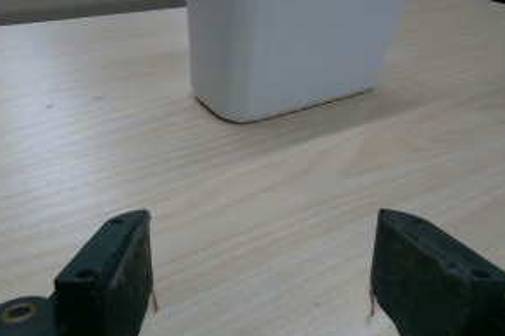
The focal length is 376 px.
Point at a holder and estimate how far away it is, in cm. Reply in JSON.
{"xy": [290, 52], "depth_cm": 22.4}
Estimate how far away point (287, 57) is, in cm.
22.6
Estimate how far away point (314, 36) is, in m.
0.227
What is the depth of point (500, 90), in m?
0.314
